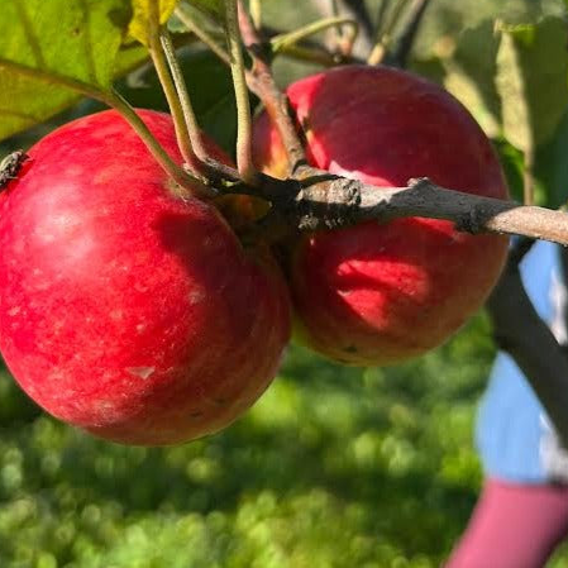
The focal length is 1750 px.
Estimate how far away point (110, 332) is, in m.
0.340
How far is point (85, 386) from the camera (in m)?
0.347
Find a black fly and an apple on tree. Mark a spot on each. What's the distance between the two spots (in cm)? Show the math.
Black fly: at (3, 173), depth ~ 35.9 cm
Apple on tree: at (128, 290), depth ~ 33.9 cm
Difference across the image ~ 3.6 cm
Depth difference = 35.9 - 33.9 = 2.0 cm
Distance = sqrt(difference across the image**2 + depth difference**2) = sqrt(3.6**2 + 2.0**2) = 4.1 cm
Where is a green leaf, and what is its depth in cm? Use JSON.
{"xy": [534, 81], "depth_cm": 44.7}
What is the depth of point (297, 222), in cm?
34.8
